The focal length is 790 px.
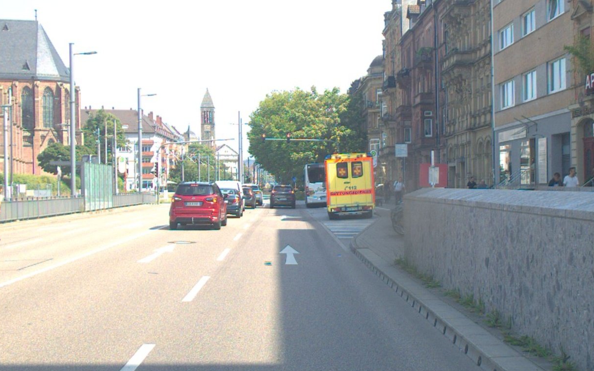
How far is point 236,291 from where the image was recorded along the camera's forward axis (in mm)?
11825

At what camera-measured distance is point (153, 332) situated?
8491mm

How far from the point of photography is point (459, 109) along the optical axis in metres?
57.9

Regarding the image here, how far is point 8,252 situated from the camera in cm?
1966

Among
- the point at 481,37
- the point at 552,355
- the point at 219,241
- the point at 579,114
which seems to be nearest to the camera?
the point at 552,355

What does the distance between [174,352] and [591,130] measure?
3062 cm

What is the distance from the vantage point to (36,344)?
766 centimetres

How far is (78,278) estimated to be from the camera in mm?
13342

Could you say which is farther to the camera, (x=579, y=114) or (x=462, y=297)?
(x=579, y=114)

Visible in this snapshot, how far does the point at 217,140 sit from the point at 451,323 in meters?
65.5

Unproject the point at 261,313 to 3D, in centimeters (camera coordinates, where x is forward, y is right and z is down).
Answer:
(963, -43, 149)

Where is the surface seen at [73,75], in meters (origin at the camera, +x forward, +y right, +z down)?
(43.04, -12.04, -5.63)

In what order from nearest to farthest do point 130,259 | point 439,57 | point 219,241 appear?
point 130,259 → point 219,241 → point 439,57

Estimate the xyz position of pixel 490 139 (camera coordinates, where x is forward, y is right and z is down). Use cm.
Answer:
(5013, 1234, -279)

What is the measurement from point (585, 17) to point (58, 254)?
25.3 metres

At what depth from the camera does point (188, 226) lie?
1158 inches

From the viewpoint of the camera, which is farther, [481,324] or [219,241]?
[219,241]

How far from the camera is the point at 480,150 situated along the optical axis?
175ft

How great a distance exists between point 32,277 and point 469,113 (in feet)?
146

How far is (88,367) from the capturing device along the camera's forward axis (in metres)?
6.78

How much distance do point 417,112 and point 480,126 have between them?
1766cm

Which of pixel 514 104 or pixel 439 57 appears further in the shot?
pixel 439 57

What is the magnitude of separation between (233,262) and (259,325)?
299 inches
